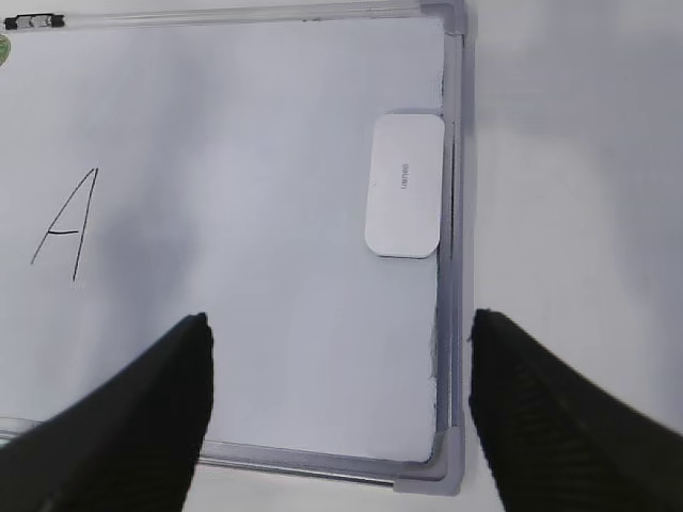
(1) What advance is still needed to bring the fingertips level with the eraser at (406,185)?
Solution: 0.32 m ahead.
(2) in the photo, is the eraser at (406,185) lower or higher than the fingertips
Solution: The eraser at (406,185) is higher in the photo.
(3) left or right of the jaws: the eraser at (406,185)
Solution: That's right.
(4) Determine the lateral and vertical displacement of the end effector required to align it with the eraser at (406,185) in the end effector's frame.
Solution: It's 0.06 m right and 0.07 m down.
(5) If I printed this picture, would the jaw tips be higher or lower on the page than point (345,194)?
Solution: The jaw tips are lower in the picture.
